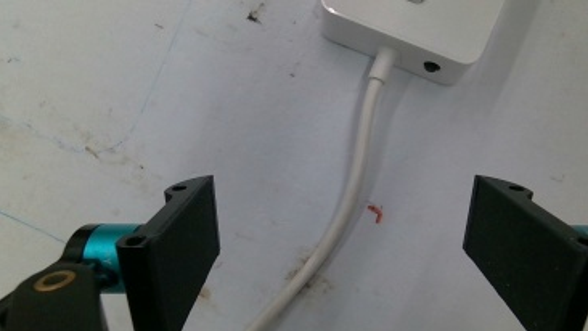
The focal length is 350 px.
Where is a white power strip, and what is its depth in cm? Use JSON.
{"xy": [436, 29], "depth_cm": 17.1}
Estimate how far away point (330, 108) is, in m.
0.201
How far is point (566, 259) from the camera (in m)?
0.070
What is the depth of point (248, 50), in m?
0.206
